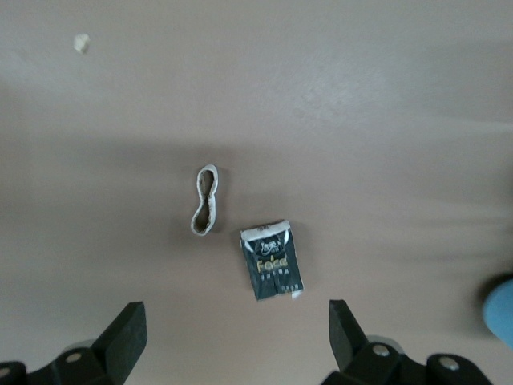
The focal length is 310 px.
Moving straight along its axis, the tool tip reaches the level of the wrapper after 139 mm.
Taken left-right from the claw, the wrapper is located 26 mm right.
